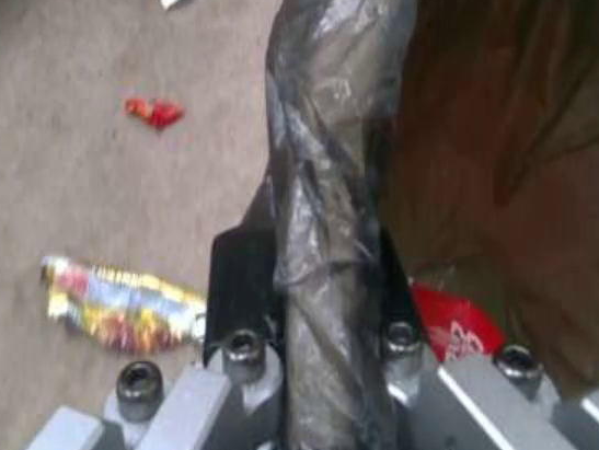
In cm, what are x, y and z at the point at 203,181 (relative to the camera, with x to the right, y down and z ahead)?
(-12.6, -4.2, 68.1)

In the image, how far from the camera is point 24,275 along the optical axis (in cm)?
60.1

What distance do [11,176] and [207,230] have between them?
0.277 m

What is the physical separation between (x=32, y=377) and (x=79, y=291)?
0.270 ft

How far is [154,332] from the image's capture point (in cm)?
55.7

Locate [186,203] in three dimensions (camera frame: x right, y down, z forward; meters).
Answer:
(-0.143, -0.021, 0.662)

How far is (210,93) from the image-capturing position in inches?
29.94

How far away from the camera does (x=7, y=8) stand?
2.769 feet

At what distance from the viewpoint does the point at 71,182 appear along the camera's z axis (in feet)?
2.200

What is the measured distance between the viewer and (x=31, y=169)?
2.231ft

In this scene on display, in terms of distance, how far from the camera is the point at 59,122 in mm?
723

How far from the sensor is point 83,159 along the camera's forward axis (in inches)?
27.18

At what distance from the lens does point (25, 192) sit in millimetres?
661

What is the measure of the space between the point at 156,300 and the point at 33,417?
0.151m

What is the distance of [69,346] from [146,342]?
0.088 m

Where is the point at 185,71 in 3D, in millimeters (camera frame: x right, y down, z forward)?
(-172, -172, 783)
